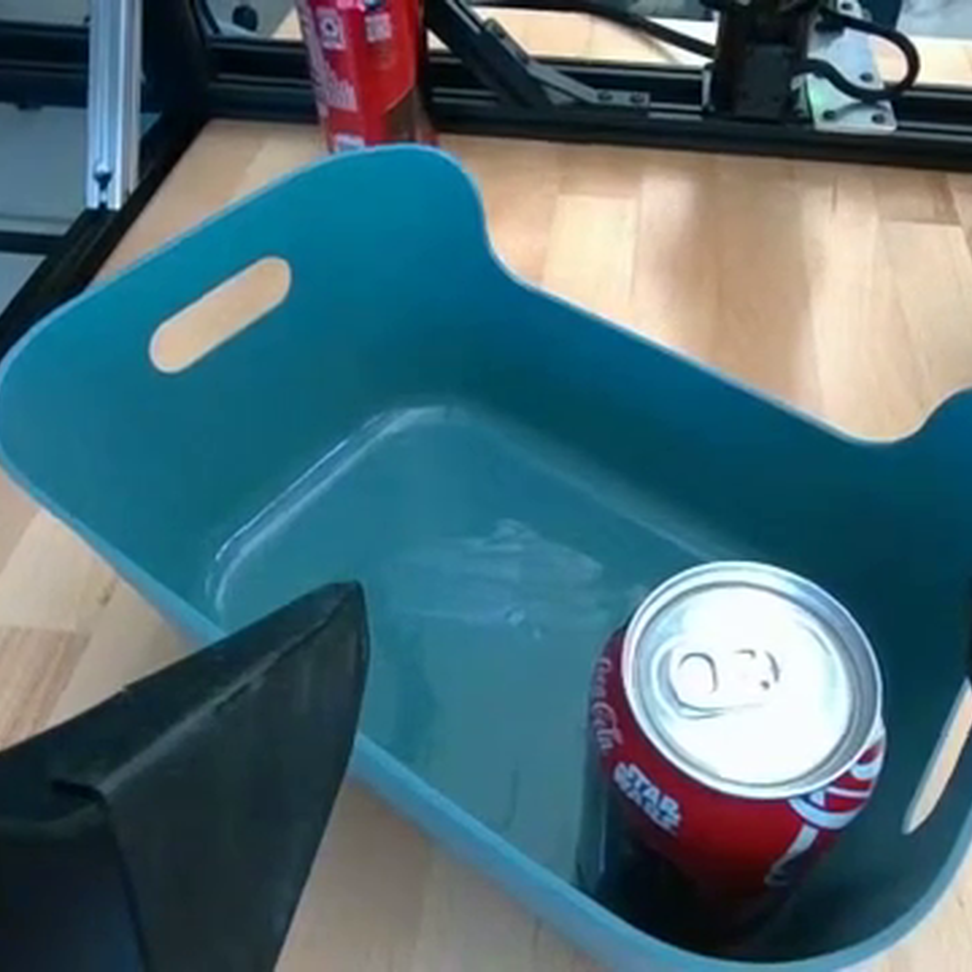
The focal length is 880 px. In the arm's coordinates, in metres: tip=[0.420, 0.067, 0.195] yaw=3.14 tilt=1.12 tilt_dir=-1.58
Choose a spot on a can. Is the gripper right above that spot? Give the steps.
Can: at (741, 716)
Spot straight below the gripper: below the picture
Offset right in the picture ≈ 0.022 m
Offset up in the picture ≈ 0.027 m
Picture right, in the arm's axes = (cos(yaw), sin(yaw)) = (cos(3.14), sin(3.14)) = (-1.000, 0.002)
Picture up, in the arm's axes = (-sin(yaw), cos(yaw)) = (-0.002, -1.000)
Move = offset right × picture right + offset up × picture up = 0.022 × (-1.000, 0.002) + 0.027 × (-0.002, -1.000) = (-0.022, -0.027) m
Goal = tip + move = (0.420, 0.067) + (-0.022, -0.027) = (0.398, 0.040) m
Length of the move = √((-0.022)² + (-0.027)²) = 0.035 m
Lined up (within 0.02 m)? 0.035 ≥ 0.02, so no
